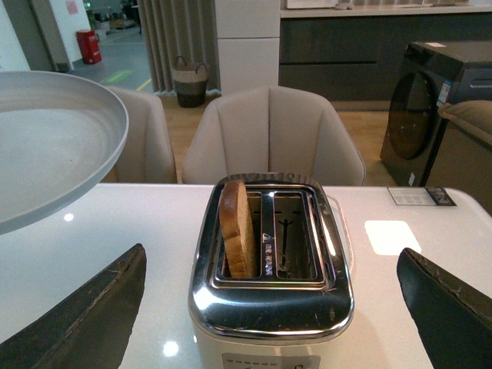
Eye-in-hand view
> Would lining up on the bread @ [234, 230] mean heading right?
No
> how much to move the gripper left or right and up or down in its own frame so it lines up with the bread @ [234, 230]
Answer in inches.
The sideways and vertical offset from the gripper's axis to the bread @ [234, 230] is 0.8 inches left and 4.8 inches down.
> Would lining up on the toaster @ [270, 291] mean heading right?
Yes
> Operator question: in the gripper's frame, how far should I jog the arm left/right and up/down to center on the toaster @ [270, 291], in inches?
The gripper should go 0.5 inches right and 5.9 inches down.
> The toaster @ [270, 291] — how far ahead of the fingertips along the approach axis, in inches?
Still 4.6 inches.
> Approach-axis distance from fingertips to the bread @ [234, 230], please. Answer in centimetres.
17.1 centimetres along the approach axis.
